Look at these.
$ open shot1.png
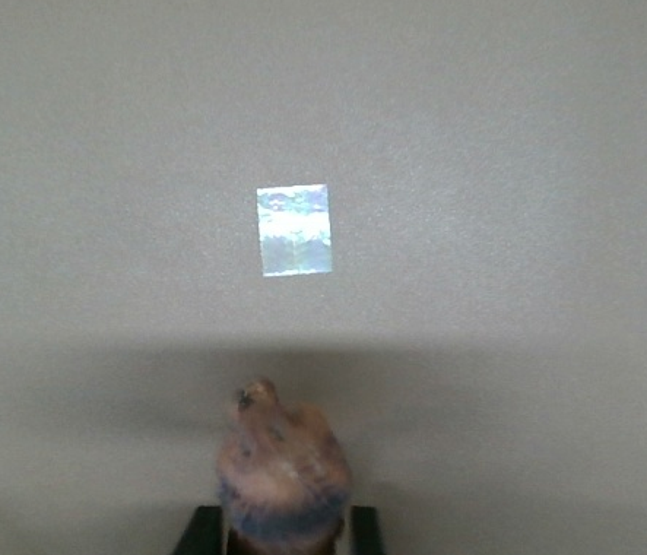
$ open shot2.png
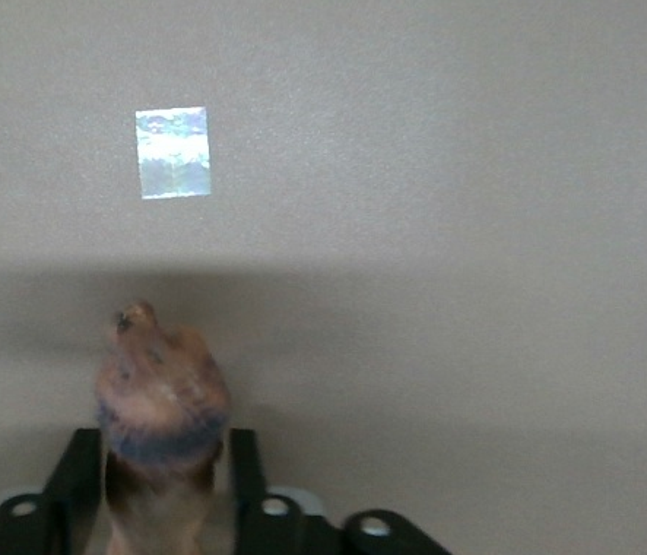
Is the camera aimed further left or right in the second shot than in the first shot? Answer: Right.
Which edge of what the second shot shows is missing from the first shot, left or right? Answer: Right.
